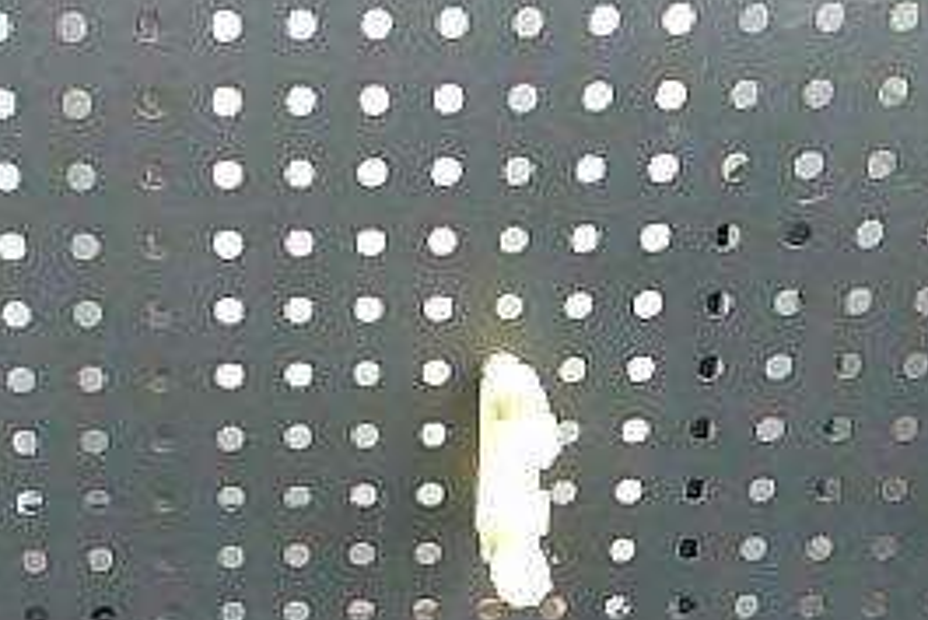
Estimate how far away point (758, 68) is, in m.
0.368
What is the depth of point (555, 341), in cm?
39.1
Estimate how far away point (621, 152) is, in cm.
37.2
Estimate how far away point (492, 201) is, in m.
0.376
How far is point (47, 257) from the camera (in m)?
0.380
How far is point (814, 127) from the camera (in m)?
0.374
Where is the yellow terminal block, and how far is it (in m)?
(513, 506), 0.367 m
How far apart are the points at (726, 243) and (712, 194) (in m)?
0.012
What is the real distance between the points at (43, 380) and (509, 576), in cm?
11.4
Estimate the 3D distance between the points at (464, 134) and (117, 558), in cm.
12.9
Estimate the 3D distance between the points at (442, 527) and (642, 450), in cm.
5.0
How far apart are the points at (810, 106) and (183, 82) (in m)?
0.135
